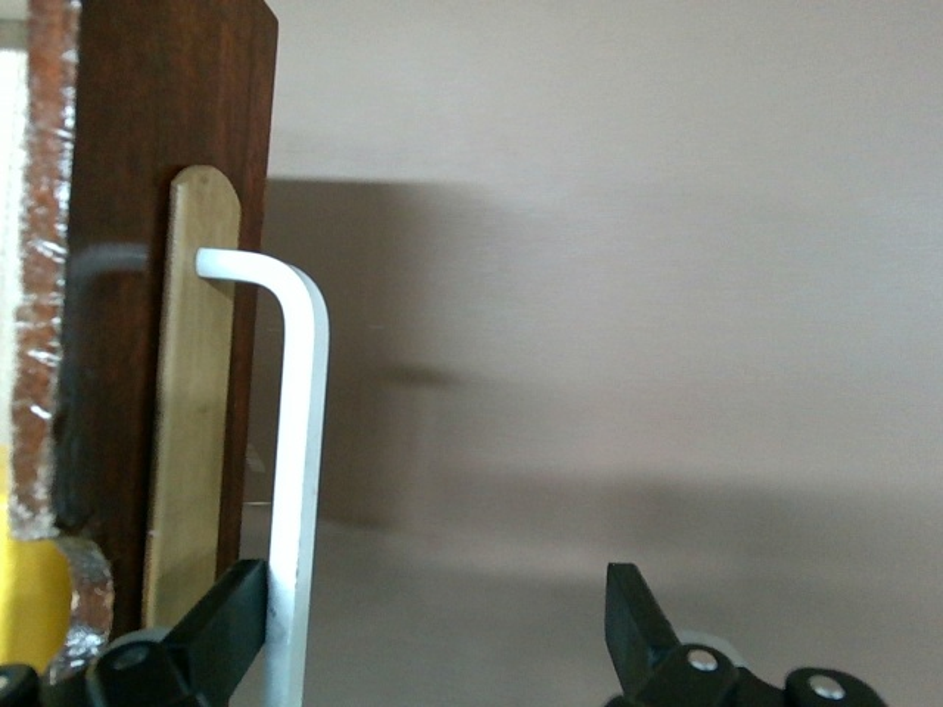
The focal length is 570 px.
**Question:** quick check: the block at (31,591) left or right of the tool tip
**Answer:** left

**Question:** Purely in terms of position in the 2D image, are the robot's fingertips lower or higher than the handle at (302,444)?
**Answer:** lower

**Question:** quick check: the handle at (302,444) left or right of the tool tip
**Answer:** left

